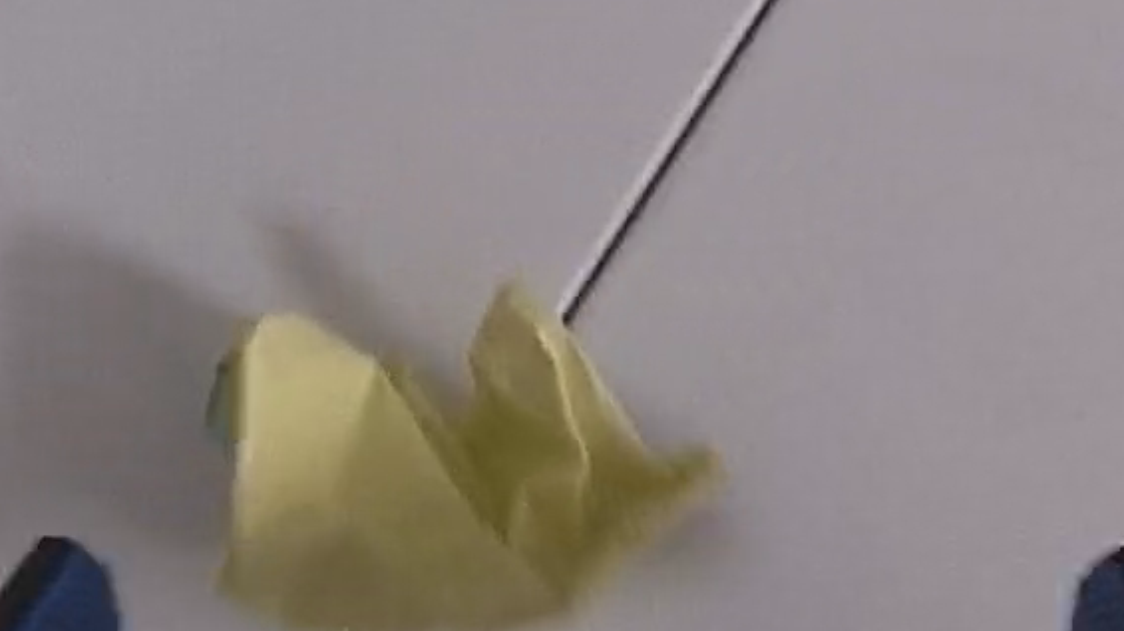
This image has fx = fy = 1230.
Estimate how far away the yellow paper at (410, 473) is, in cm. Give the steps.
Real size ≈ 4.5 cm
Edges: (229, 496), (654, 444)
Apparent size = √((654 - 229)² + (496 - 444)²) = 428 px
Distance from the camera = focal length · real size / apparent size = 1230 · 4.5 / 428 = 12.9 cm
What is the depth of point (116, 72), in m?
0.16
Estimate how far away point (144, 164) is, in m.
0.16
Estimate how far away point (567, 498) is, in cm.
12.2
